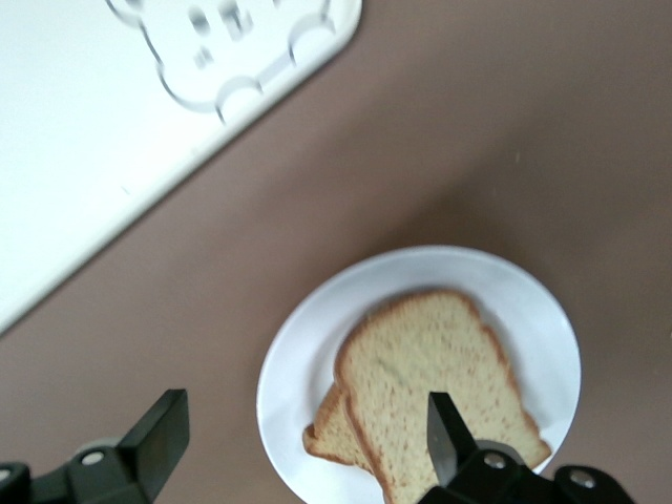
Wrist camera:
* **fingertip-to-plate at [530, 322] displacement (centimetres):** right: 14.1, up: 0.1, forward: 10.7
